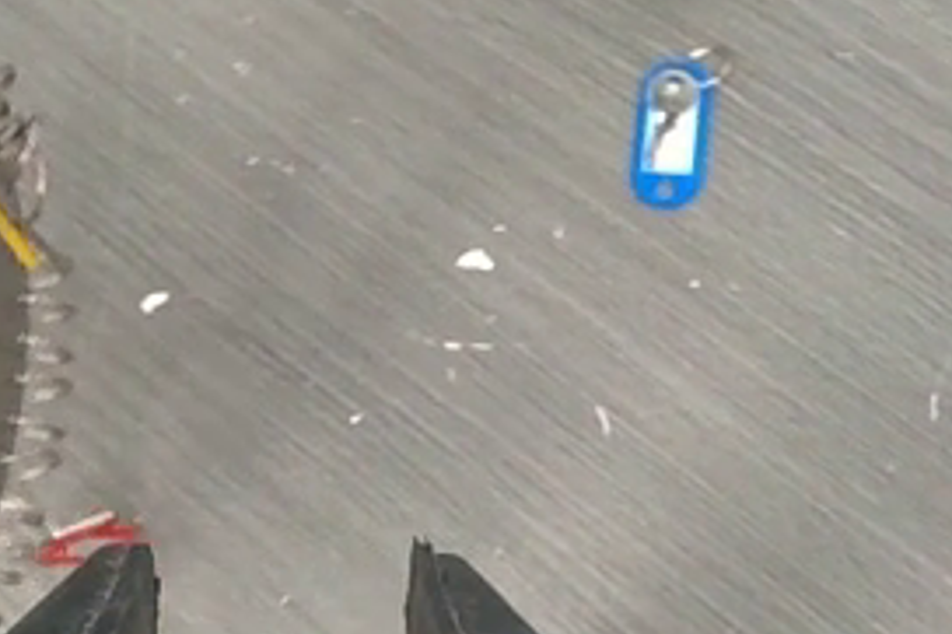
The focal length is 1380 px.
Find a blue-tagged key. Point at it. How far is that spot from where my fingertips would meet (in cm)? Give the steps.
Where the fingertips would meet: at (276, 580), depth ≈ 14.9 cm
Blue-tagged key: at (677, 103), depth ≈ 43.1 cm
Ahead = object depth − fingertip depth = 43.1 − 14.9 = 28.2 cm
Right of the fingertips ≈ 12.2 cm
Down from the fingertips ≈ -11.6 cm
Total distance = √(ahead² + right² + down²) = √(28.2² + 12.2² + (-11.6)²) = 32.8 cm
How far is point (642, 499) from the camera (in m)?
0.414
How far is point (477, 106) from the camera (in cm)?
44.6
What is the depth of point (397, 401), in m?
0.434
